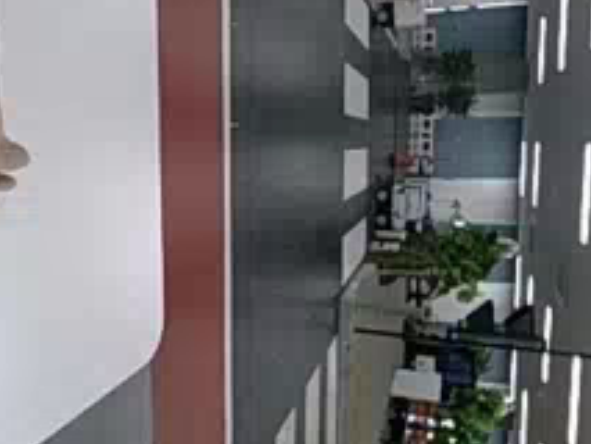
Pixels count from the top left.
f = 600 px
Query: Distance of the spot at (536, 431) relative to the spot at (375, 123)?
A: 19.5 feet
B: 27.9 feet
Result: A
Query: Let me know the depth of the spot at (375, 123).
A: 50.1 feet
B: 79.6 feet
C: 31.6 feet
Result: C
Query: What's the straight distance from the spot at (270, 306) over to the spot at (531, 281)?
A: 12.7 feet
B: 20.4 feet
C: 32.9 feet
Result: C
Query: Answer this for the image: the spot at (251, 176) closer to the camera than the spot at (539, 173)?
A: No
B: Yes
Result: B
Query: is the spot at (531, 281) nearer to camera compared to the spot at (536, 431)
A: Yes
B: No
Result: B
